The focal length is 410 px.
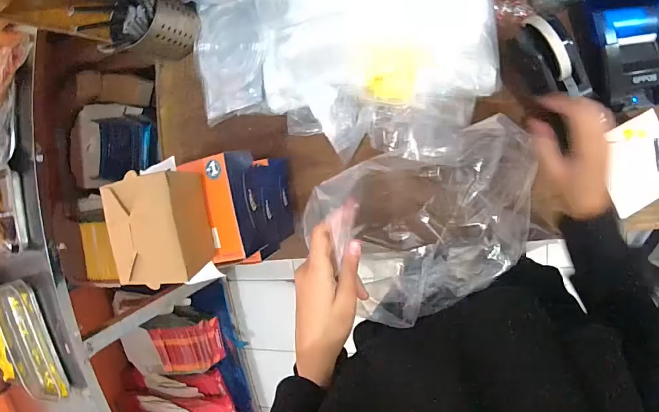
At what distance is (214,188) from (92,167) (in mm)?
1131

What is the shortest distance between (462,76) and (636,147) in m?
0.238

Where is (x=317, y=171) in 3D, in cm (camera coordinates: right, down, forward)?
(-1.6, -4.6, 54.4)

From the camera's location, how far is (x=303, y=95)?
1.703 feet

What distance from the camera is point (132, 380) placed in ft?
5.014

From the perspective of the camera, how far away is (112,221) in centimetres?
37.1

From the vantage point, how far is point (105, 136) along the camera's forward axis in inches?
48.51

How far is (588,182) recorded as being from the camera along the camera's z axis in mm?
316

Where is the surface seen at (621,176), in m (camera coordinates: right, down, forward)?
(0.346, -0.039, 0.397)

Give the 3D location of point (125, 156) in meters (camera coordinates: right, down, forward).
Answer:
(-0.697, -0.165, 1.248)

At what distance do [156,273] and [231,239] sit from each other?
0.291 feet

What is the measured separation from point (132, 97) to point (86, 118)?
0.653ft

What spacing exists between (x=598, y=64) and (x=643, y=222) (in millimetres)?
243

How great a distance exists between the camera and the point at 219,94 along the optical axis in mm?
580

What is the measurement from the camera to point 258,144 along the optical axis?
582 mm

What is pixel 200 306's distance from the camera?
144.1 cm

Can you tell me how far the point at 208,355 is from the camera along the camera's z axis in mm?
1372
